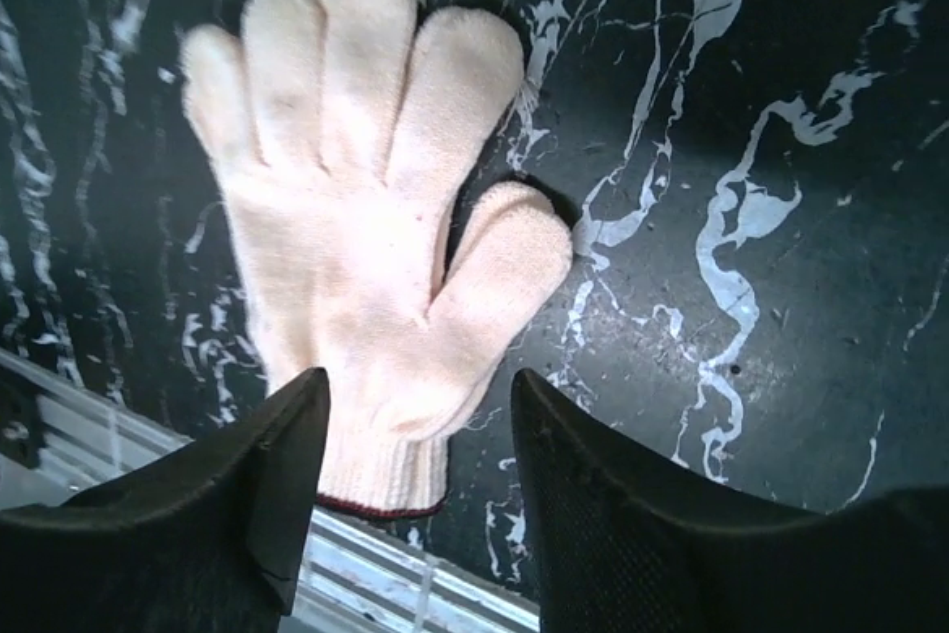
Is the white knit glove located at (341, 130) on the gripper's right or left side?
left
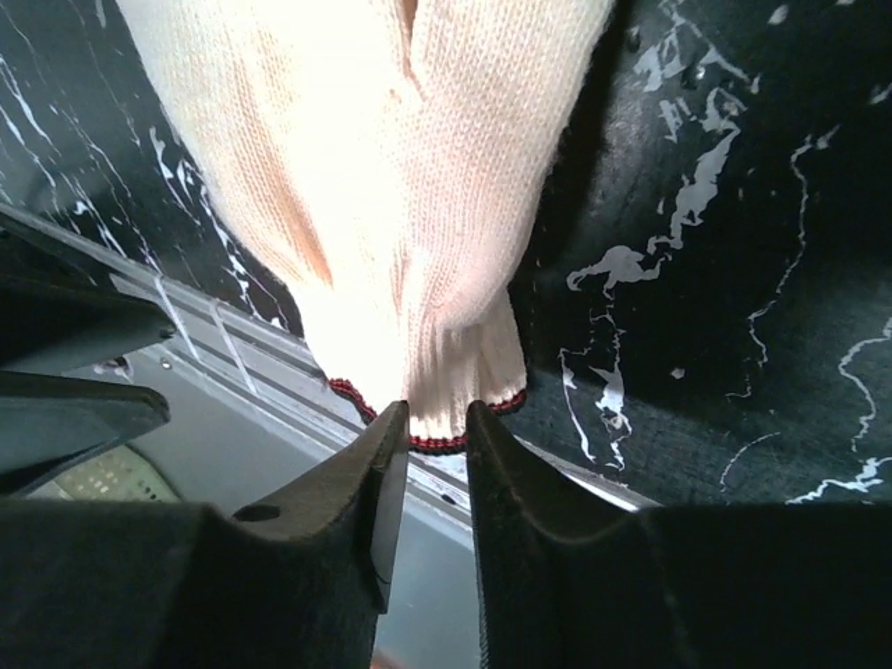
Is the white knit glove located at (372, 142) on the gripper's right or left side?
left
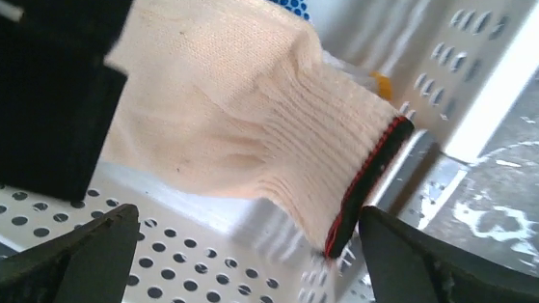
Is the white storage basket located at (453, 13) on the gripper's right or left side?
right
